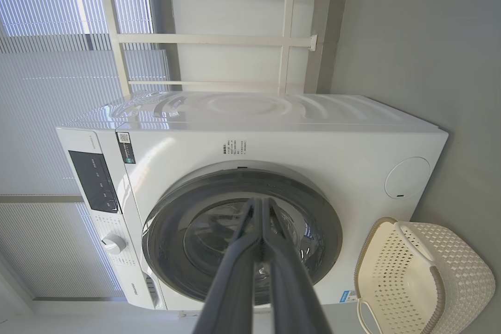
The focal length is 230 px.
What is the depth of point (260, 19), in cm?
94.1
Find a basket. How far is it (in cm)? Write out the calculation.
Pixel: (423, 276)
Opposite edges: (355, 275), (493, 275)
Size in pixels = 493 − 355 = 138 px
Real size ≈ 29.3 cm
Distance from the camera = focal length × real size ÷ size in pixels = 230 × 29.3 ÷ 138 = 48.8 cm
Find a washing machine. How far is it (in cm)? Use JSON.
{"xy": [175, 153], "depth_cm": 44.1}
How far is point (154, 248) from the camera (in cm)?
51.5
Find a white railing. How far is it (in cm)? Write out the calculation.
Pixel: (283, 41)
Opposite edges: (112, 47), (315, 47)
Size in pixels = 315 − 112 = 203 px
Real size ≈ 81.4 cm
Distance from the camera = focal length × real size ÷ size in pixels = 230 × 81.4 ÷ 203 = 92.2 cm
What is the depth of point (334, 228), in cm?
47.4
